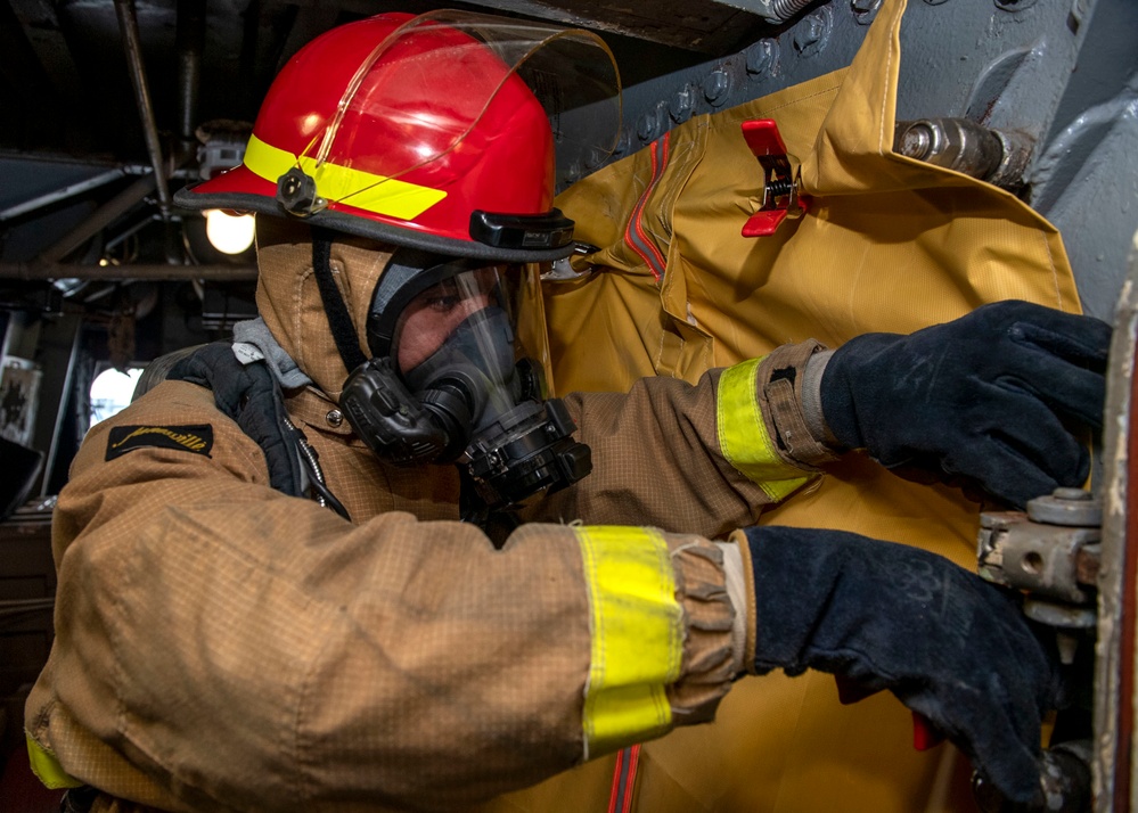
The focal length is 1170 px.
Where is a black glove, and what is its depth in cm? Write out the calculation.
Position in the image: (910, 640)
Opposite edges: (746, 533), (1040, 720)
Size in pixels = √((1040 − 746)² + (720 − 533)²) = 348 px
Physical size ≈ 21.4 cm
Distance from the camera = focal length × physical size ÷ size in pixels = 1170 × 21.4 ÷ 348 = 71.9 cm
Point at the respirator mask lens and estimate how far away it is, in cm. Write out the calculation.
Position in the image: (465, 342)
Opposite edges: (458, 273), (474, 433)
Size in pixels = √((474 − 458)² + (433 − 273)²) = 161 px
Physical size ≈ 13.6 cm
Distance from the camera = focal length × physical size ÷ size in pixels = 1170 × 13.6 ÷ 161 = 98.8 cm
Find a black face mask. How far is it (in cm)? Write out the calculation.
Position in the image: (459, 388)
Opposite edges: (382, 277), (534, 493)
Size in pixels = √((534 − 382)² + (493 − 277)²) = 264 px
Physical size ≈ 22.2 cm
Distance from the camera = focal length × physical size ÷ size in pixels = 1170 × 22.2 ÷ 264 = 98.4 cm
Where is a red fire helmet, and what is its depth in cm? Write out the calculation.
Position in the image: (428, 134)
Opposite edges: (175, 196), (620, 111)
Size in pixels = √((620 − 175)² + (196 − 111)²) = 453 px
Physical size ≈ 38.8 cm
Distance from the camera = focal length × physical size ÷ size in pixels = 1170 × 38.8 ÷ 453 = 100.2 cm
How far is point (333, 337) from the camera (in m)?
0.990
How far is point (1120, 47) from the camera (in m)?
0.769
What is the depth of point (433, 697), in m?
0.686
